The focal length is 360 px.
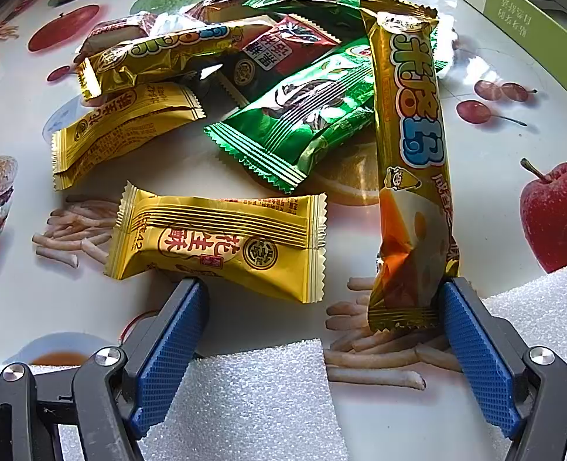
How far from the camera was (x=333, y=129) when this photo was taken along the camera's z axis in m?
0.142

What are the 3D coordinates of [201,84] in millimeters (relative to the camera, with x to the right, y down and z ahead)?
(-46, -78, 182)

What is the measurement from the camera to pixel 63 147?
0.157 m

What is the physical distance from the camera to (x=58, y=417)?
2.62 inches

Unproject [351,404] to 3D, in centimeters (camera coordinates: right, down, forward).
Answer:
(2.0, 5.6, 10.4)

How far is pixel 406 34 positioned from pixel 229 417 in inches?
5.67

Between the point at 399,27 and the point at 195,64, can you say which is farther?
the point at 195,64

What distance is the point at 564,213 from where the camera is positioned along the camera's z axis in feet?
0.421

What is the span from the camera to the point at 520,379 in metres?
0.063

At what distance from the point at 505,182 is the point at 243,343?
130 mm

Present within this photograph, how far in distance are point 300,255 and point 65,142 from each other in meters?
0.135

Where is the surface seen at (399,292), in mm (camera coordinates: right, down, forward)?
(34, 19, 103)

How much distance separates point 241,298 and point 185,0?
0.259 metres

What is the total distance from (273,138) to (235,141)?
1.8 centimetres

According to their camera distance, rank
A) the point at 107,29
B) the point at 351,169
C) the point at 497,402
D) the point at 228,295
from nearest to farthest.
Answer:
1. the point at 497,402
2. the point at 228,295
3. the point at 351,169
4. the point at 107,29

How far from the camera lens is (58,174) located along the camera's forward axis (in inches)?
5.93

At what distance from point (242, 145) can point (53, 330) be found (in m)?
0.113

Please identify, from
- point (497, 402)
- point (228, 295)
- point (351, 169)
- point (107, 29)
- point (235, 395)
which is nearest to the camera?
point (497, 402)

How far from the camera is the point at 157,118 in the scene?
0.496 feet

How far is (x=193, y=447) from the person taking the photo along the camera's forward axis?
96 millimetres

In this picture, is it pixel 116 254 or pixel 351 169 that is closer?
pixel 116 254

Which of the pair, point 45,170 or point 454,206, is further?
point 45,170

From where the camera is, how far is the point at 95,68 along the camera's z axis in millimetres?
145
